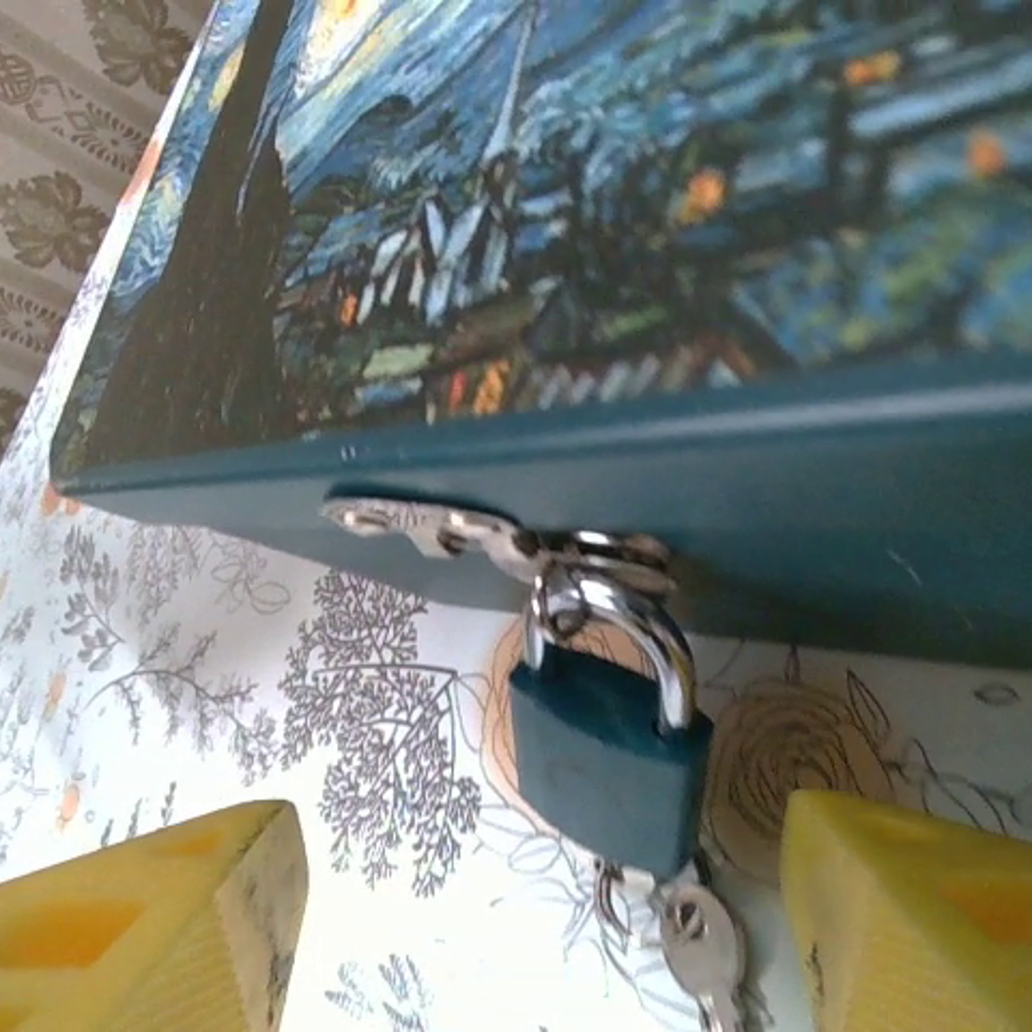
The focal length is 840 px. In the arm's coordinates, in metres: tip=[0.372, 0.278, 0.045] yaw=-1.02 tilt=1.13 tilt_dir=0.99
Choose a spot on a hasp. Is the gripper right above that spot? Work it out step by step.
Hasp: at (424, 527)
Going straight down, the gripper lands at: (619, 847)
Offset right in the image: about 0.015 m (measured in the arm's xy plane; from this camera angle, the point appears left of the landing spot)
Offset up in the image: about 0.020 m
Image right, in the arm's axes = (cos(yaw), sin(yaw)) = (cos(-1.02), sin(-1.02)) = (0.523, -0.852)
Image up, in the arm's axes = (-sin(yaw), cos(yaw)) = (0.852, 0.523)
Move = offset right * image right + offset up * image up = 0.015 * (0.523, -0.852) + 0.020 * (0.852, 0.523) = (0.025, -0.002) m
Target = tip + move = (0.372, 0.278) + (0.025, -0.002) = (0.397, 0.276) m
Distance to move = sqrt(0.025^2 + (-0.002)^2) = 0.025 m
Lined up (within 0.02 m)? 0.025 >= 0.02, so no
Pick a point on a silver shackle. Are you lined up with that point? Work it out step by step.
Silver shackle: at (648, 624)
Going straight down, the gripper lands at: (619, 847)
Offset right in the image: about 0.021 m
Offset up in the image: about 0.017 m
Image right, in the arm's axes = (cos(yaw), sin(yaw)) = (cos(-1.02), sin(-1.02)) = (0.523, -0.852)
Image up, in the arm's axes = (-sin(yaw), cos(yaw)) = (0.852, 0.523)
Move = offset right * image right + offset up * image up = 0.021 * (0.523, -0.852) + 0.017 * (0.852, 0.523) = (0.025, -0.009) m
Target = tip + move = (0.372, 0.278) + (0.025, -0.009) = (0.397, 0.269) m
Distance to move = sqrt(0.025^2 + (-0.009)^2) = 0.027 m
Lined up (within 0.02 m)? 0.027 >= 0.02, so no
